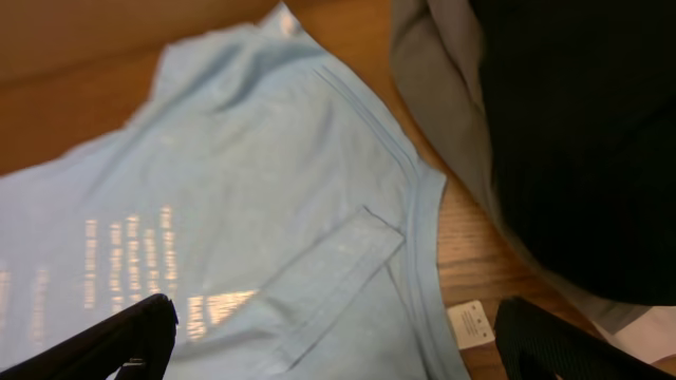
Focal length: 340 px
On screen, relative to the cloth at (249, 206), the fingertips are lower.
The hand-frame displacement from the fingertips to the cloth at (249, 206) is 7.5 cm to the left, 6.7 cm down and 19.3 cm forward.
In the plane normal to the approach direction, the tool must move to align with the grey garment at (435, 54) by 6.7 cm to the right and 5.8 cm up.
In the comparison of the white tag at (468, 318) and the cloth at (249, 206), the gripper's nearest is the white tag.
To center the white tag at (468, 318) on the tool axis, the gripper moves 8.9 cm to the right and 10.2 cm down.
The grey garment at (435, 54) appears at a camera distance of 23.0 cm.
